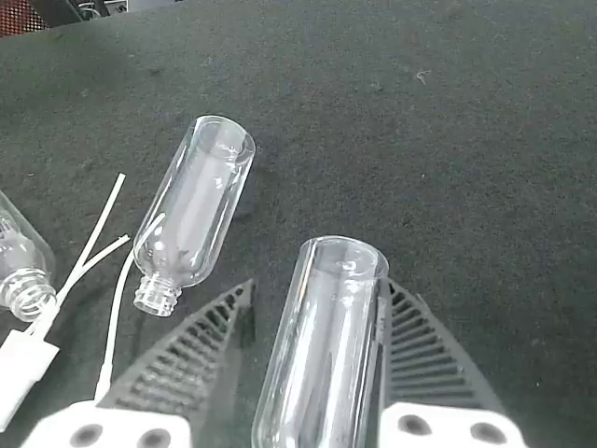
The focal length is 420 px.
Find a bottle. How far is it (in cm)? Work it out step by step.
Position in the image: (200, 190)
Edges: (154, 199), (225, 233)
Apparent size = sqrt((225 - 154)^2 + (233 - 199)^2) = 79 px
True size ≈ 4.0 cm
Depth = focal length * true size / apparent size = 420 * 4.0 / 79 = 21.3 cm
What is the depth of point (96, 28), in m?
0.365
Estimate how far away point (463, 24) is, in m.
0.295
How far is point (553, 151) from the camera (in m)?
0.228
